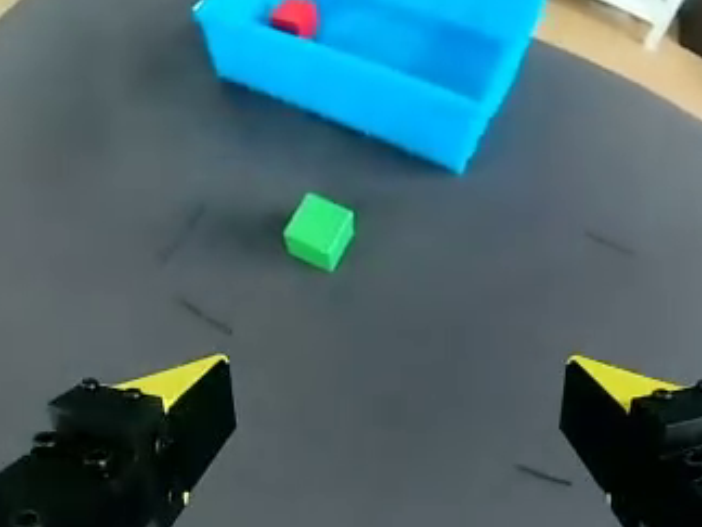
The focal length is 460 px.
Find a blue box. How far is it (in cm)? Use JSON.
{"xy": [375, 100], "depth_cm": 29.0}
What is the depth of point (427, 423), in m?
0.23
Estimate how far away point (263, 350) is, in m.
0.25
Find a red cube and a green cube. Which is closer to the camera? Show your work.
Red cube: pixel (291, 20), depth ~ 34.2 cm
Green cube: pixel (319, 233), depth ~ 25.7 cm
Depths: 25.7 < 34.2
Closer to the camera: green cube
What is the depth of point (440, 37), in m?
0.39
